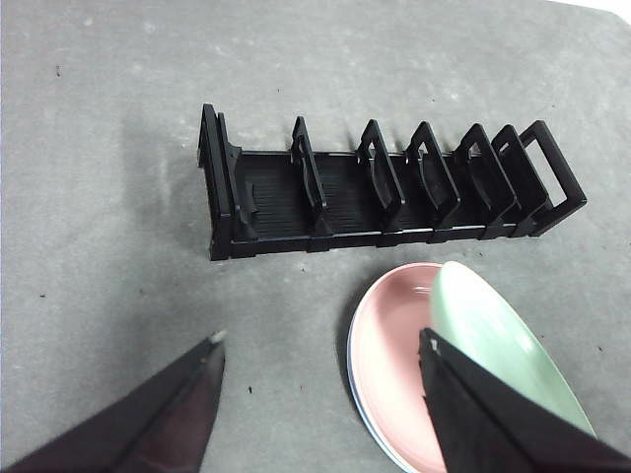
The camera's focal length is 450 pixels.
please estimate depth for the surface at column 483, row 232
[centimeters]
51.1
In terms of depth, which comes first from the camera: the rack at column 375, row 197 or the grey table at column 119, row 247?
grey table
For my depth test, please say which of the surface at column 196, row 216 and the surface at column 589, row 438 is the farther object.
surface at column 196, row 216
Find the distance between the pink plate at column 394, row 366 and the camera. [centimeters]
40.5
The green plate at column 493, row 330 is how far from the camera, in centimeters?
39.6
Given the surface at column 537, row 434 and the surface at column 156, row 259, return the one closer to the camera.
surface at column 537, row 434
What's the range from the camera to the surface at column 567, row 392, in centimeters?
38.5
